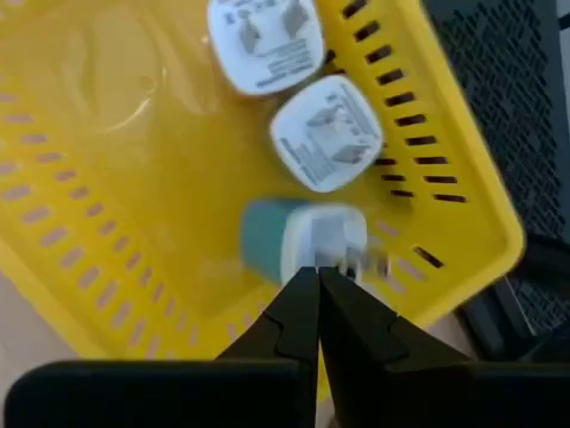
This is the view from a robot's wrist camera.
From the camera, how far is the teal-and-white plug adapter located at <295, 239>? 0.119 metres
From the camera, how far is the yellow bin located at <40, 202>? 0.106 metres
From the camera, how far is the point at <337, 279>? 0.095 metres
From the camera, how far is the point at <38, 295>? 0.091 metres
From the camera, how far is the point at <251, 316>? 0.151 metres
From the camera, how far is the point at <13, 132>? 0.111 metres
